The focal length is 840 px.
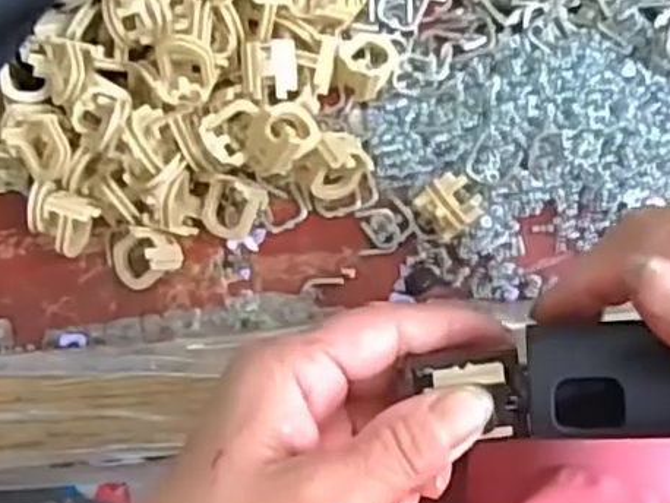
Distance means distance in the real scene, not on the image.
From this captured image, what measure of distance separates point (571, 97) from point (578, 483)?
0.186 metres

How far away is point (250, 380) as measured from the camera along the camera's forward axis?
0.214 m

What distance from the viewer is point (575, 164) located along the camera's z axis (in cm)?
32.9

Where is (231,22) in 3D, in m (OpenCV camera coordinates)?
(-0.041, -0.089, 0.333)

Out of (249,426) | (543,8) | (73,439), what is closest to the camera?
(249,426)

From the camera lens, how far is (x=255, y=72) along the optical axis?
0.322 metres

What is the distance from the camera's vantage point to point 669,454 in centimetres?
42.5

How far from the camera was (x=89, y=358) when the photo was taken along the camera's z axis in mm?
319

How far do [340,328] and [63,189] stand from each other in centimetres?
16.0

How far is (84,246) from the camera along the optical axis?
13.39 inches

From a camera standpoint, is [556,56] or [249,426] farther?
[556,56]

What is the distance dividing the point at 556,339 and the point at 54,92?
0.215 meters

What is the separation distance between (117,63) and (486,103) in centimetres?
14.5

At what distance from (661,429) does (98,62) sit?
0.788ft

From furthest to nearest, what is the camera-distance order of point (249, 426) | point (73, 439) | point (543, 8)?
point (543, 8), point (73, 439), point (249, 426)

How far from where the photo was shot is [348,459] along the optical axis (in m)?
0.204

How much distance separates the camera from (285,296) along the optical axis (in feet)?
1.098

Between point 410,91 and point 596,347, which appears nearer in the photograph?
point 596,347

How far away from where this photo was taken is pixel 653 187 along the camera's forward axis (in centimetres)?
33.0

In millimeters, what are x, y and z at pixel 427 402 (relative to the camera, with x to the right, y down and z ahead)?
(24, 39, 216)

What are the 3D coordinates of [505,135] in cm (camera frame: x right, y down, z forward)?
(6.5, -4.4, 33.2)

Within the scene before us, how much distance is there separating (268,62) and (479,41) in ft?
0.294

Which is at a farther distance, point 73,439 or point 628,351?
point 73,439
